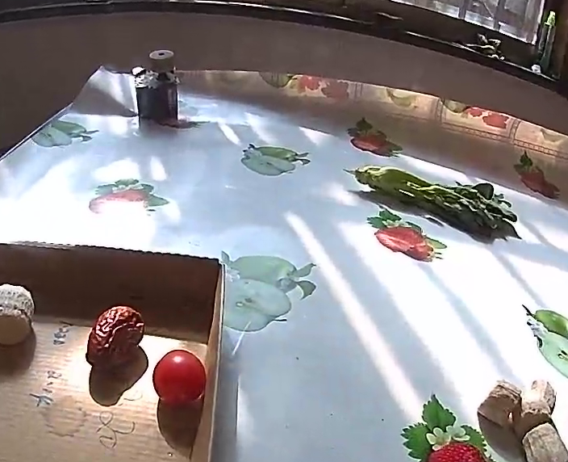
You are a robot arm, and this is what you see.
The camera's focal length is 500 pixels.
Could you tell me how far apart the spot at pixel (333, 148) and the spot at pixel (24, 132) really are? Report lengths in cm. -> 113.2 cm
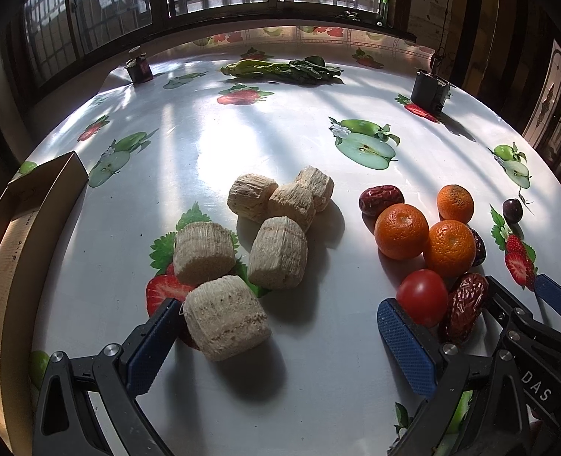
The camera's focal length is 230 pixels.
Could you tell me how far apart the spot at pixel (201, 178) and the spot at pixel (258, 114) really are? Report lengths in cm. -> 11.2 cm
